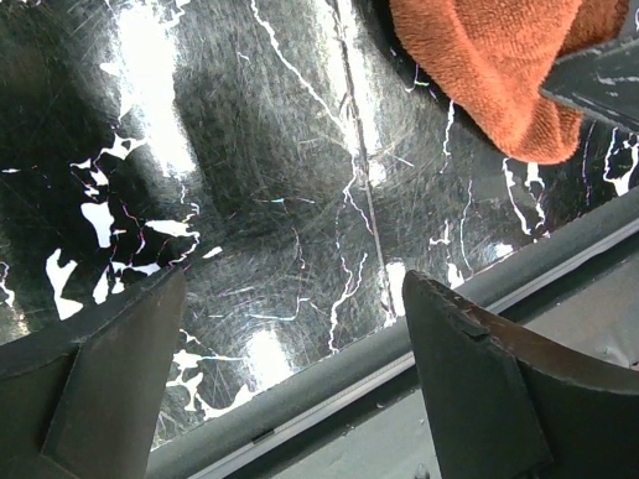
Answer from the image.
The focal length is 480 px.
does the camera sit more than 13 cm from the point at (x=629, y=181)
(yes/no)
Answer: Yes
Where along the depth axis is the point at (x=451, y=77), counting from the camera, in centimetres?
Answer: Roughly 15.7 cm
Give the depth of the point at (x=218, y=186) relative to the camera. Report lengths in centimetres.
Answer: Roughly 14.7 cm
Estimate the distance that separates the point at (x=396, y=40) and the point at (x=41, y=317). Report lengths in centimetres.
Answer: Roughly 13.9 cm
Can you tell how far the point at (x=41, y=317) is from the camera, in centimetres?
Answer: Roughly 13.7 cm
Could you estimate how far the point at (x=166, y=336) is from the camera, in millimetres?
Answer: Roughly 135 mm
